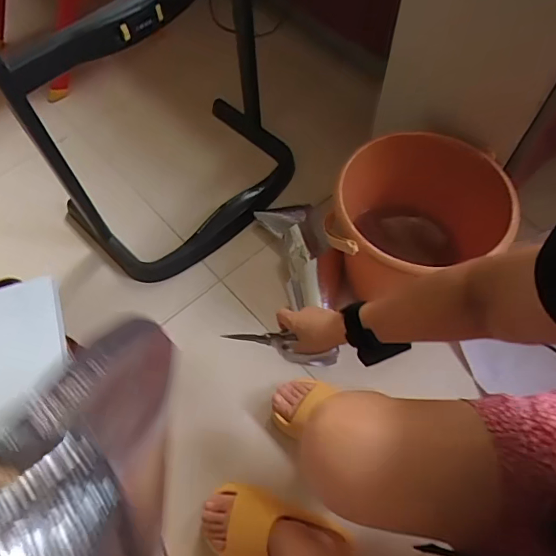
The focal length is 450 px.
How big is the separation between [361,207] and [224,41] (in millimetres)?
440

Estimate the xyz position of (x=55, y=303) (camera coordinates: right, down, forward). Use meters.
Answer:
(-0.225, 0.025, 0.448)

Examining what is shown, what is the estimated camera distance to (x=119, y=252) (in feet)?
3.011

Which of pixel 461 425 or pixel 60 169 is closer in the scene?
pixel 461 425

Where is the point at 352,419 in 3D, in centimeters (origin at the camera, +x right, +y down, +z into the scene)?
(6.7, 12.7, 40.2)

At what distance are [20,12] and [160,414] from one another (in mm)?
1171

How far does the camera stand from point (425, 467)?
15.07 inches

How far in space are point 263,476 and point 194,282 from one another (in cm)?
40.1

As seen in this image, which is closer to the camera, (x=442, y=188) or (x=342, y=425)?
(x=342, y=425)

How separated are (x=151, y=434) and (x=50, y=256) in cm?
49.8

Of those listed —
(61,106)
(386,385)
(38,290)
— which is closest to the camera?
(38,290)

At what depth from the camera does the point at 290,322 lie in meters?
0.626

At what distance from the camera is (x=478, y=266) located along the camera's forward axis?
42.1 centimetres

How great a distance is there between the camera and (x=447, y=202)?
0.852m

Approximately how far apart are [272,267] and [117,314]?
35.9 centimetres

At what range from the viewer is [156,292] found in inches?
36.95

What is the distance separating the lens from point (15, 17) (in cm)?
123.1

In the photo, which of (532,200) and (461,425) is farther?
(532,200)

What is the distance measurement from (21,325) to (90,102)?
33.35 inches

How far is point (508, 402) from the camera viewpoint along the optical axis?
0.429 metres

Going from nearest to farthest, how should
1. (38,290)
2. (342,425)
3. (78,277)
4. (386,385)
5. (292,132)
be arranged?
(342,425)
(38,290)
(386,385)
(78,277)
(292,132)

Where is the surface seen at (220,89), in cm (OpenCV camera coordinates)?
(-13.8, -45.0, 106.8)

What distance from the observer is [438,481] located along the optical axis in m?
0.380
